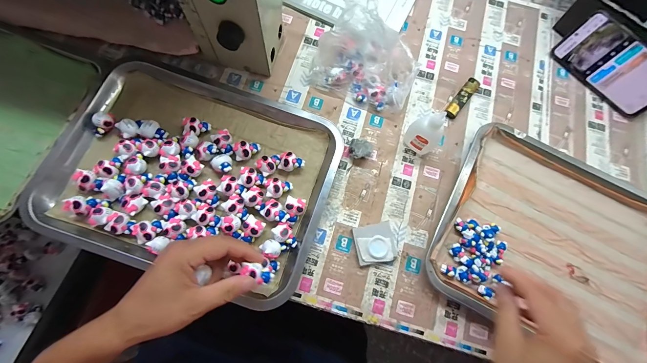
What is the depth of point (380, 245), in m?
0.357
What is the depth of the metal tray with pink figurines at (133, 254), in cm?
38.2
